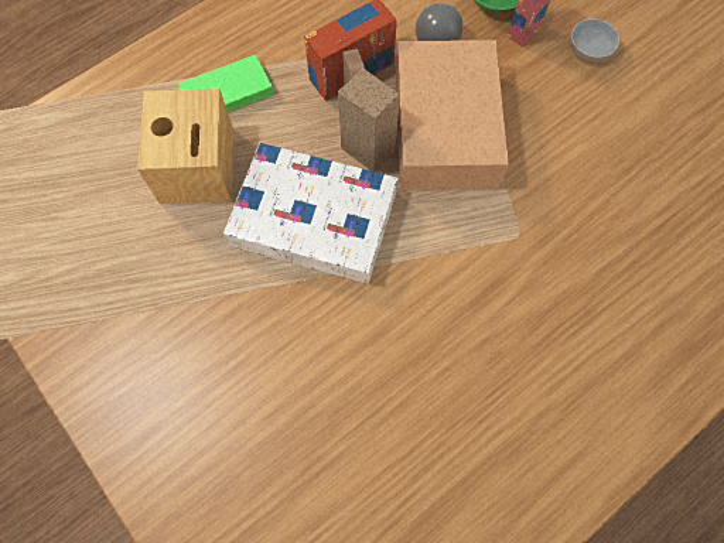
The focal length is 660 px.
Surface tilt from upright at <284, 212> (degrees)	90
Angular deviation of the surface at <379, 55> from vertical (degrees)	0
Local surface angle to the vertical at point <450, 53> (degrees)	90
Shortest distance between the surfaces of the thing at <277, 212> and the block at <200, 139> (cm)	1.6
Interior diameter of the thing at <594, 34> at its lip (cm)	5.4
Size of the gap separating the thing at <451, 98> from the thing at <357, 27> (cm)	1.0
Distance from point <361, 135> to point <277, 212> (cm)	12.0
